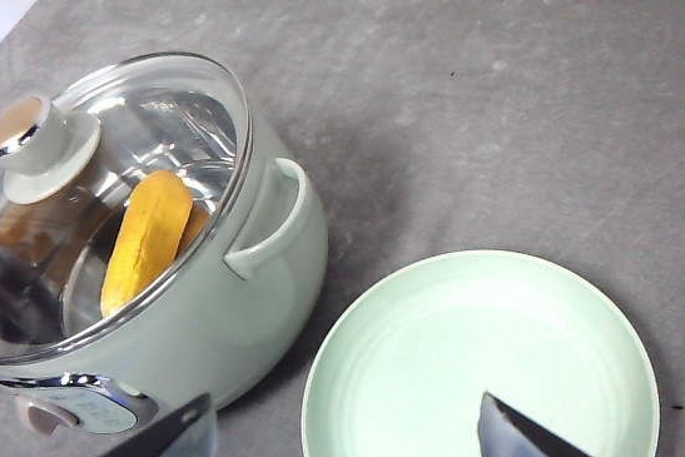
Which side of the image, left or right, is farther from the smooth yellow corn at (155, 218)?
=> right
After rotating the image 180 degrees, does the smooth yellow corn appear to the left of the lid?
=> yes
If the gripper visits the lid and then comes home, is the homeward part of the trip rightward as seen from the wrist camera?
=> yes
